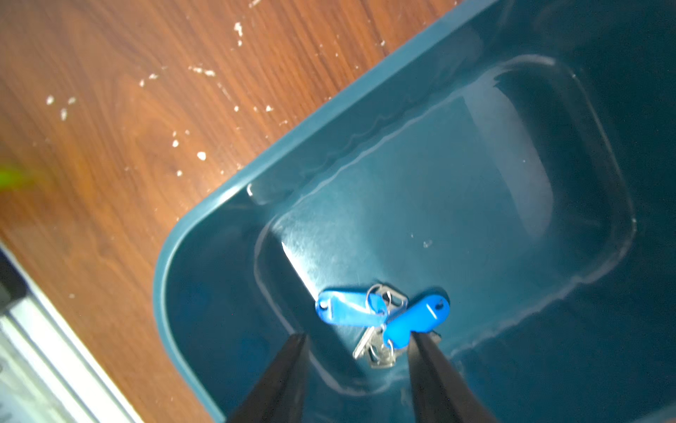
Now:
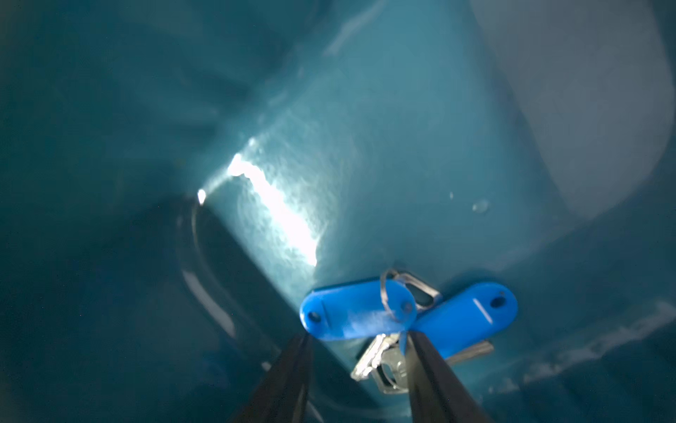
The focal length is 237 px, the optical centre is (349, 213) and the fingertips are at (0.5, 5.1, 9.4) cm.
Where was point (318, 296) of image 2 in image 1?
[328, 294]
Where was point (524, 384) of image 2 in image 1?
[453, 354]
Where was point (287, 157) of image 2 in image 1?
[324, 208]
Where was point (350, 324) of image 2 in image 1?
[345, 316]
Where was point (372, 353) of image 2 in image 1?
[366, 339]
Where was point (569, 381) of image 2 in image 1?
[479, 351]
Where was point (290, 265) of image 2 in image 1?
[317, 271]
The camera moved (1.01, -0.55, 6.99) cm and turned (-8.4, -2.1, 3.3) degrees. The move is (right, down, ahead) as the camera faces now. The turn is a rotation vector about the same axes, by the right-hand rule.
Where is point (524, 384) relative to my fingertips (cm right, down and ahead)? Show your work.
Match in image 1: (453, 354)
Lens distortion: small
With the camera's turn undone = (453, 354) rotated by (8.4, 2.1, -3.3) degrees = (462, 306)
Disparity in y = 306 − 384 = -78 px
Pixels from centre = 306 − 213 = 93 px
Depth = (focal length × move down − pixels from centre × move ahead) ÷ disparity = (237 × (-0.55) − 93 × 6.99) ÷ (-78) = (-130.35 − 650.07) ÷ (-78) = -780.42 ÷ (-78) = 10.0 cm
Right of the camera ≈ 7.4 cm
Down from the camera ≈ 6.8 cm
From the fingertips = (right, down, depth) − fingertips = (7.4, 6.8, 10.0) − (0.5, 5.1, 9.4) = (6.9, 1.7, 0.6) cm
Between the fingers? no
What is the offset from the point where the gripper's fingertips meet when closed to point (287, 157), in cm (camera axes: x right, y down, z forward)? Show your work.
Match in image 1: (324, 208)
Lens distortion: small
With the camera's turn undone = (324, 208) rotated by (8.4, 2.1, -3.3) degrees = (331, 174)
Disparity in x = 331 − 287 = 44 px
Pixels from centre = 331 − 349 = -18 px
Depth = (focal length × move right − pixels from centre × move ahead) ÷ disparity = (237 × 1.01 − (-18) × 6.99) ÷ 44 = (239.37 − (-125.82)) ÷ 44 = 365.19 ÷ 44 = 8.3 cm
Right of the camera ≈ -2.2 cm
Down from the camera ≈ -1.8 cm
From the fingertips = (right, down, depth) − fingertips = (-2.2, -1.8, 8.3) − (0.5, 5.1, 9.4) = (-2.7, -6.9, -1.1) cm
Between the fingers? no
